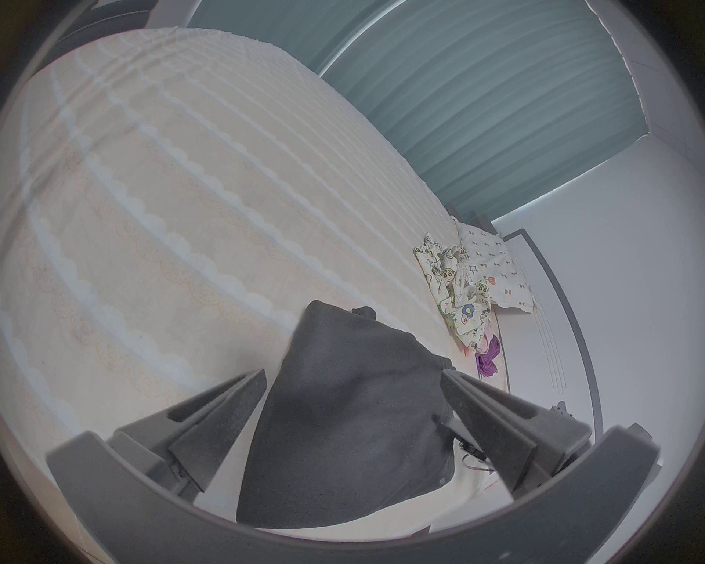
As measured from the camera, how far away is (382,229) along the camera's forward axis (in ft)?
1.22

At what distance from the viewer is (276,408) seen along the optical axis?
0.12 metres

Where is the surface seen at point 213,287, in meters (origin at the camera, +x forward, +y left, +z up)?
(0.132, 0.110, -0.004)

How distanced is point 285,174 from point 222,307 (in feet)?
0.66

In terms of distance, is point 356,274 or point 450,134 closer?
point 356,274

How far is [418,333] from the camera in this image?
316 mm

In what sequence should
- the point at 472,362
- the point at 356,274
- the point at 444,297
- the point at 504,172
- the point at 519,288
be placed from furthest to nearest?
the point at 504,172, the point at 519,288, the point at 472,362, the point at 444,297, the point at 356,274

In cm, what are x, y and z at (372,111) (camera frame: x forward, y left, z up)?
(106.1, -14.6, 120.4)

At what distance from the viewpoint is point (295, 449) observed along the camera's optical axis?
0.11 m

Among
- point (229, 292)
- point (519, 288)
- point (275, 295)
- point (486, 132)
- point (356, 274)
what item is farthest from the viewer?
point (486, 132)

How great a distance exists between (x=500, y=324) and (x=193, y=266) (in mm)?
1297

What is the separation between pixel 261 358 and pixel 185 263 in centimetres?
9.8

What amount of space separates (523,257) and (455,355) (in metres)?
1.14

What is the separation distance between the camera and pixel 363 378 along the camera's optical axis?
171 millimetres

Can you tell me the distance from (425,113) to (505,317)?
4.666 ft

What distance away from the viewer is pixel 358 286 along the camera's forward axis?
0.833 feet

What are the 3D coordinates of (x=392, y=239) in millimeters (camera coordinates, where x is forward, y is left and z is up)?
(386, -85, 89)

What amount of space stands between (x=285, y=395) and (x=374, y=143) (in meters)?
0.86

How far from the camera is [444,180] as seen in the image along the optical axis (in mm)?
1337

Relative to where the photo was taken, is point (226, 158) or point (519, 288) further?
point (519, 288)

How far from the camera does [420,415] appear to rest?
0.21 metres

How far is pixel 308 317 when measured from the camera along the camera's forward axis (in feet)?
0.56
